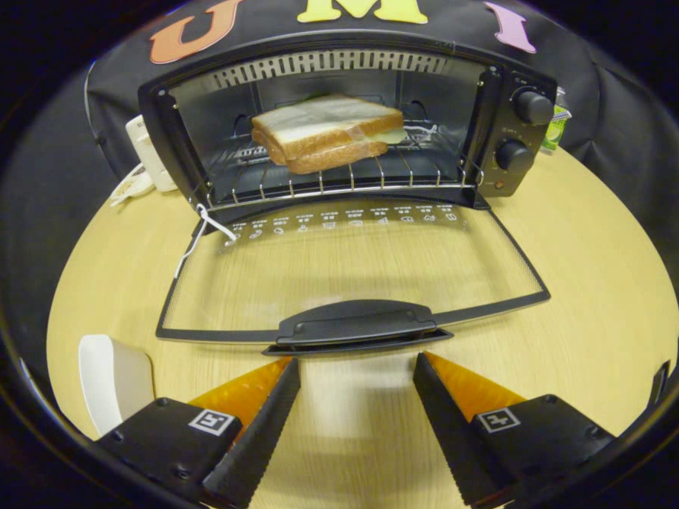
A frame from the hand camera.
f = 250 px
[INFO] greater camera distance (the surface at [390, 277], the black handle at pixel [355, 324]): the surface at [390, 277]
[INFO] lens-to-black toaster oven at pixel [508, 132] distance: 14 cm
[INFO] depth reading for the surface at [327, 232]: 22 cm
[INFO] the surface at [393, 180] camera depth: 20 cm
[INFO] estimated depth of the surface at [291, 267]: 20 cm
